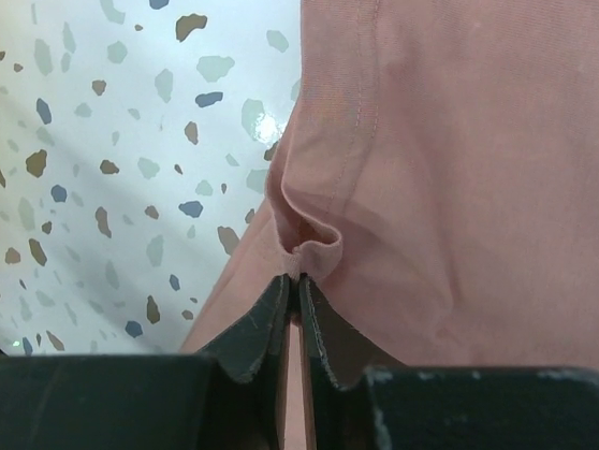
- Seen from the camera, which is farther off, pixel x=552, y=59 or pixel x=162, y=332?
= pixel x=162, y=332
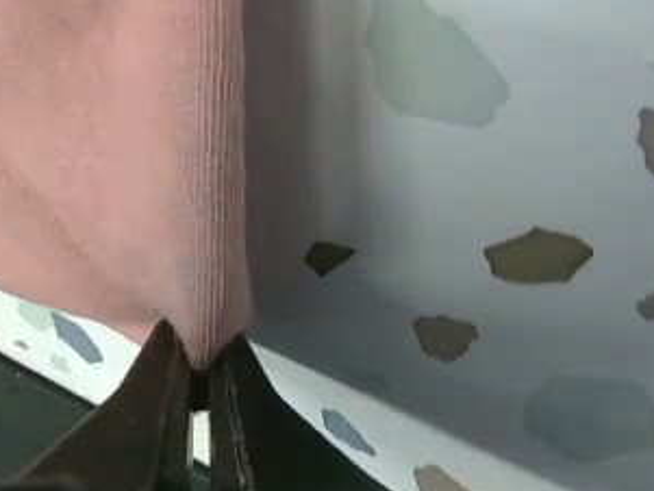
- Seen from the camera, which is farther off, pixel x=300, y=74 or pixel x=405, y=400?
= pixel x=405, y=400
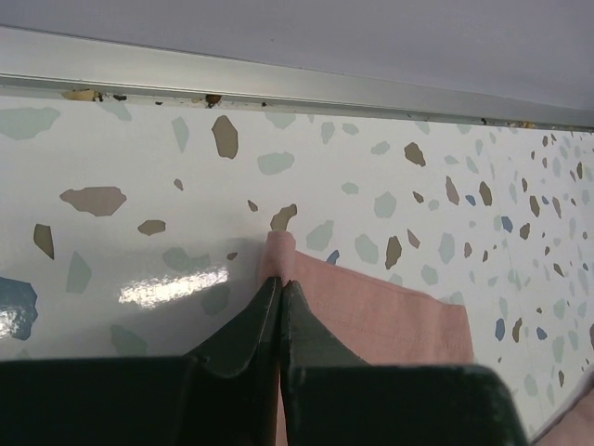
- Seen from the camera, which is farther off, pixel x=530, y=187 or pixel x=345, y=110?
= pixel x=530, y=187
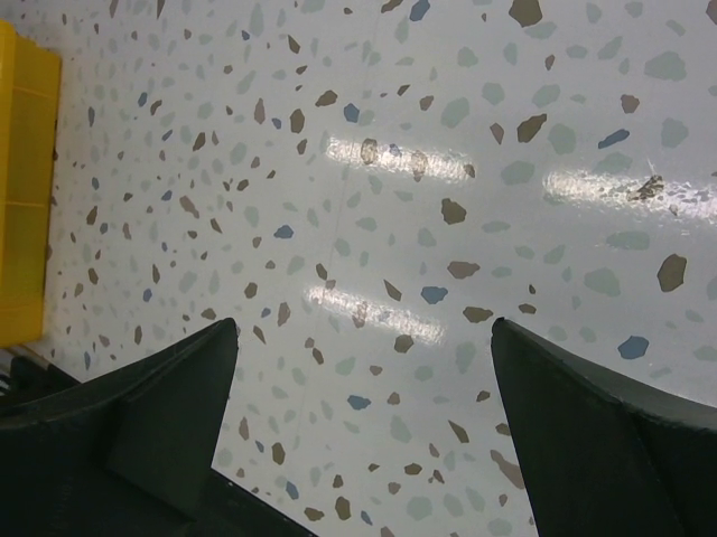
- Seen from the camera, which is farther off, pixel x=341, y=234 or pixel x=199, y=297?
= pixel x=199, y=297
